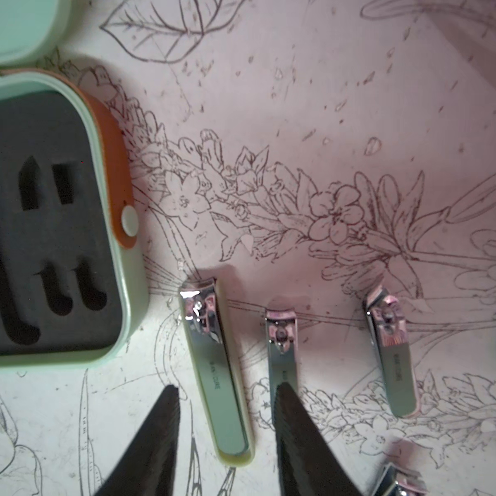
Question: I'm about to grab the mint-green backing at <213, 364>. How wide is it?
Answer: Roughly 1.9 centimeters

Question: Determine the length of the mint-green backing at <213, 364>.
Answer: Roughly 8.8 centimeters

Question: Checking: how far is the mint-green backing at <213, 364> from my camera right now?
Answer: Roughly 11.8 centimeters

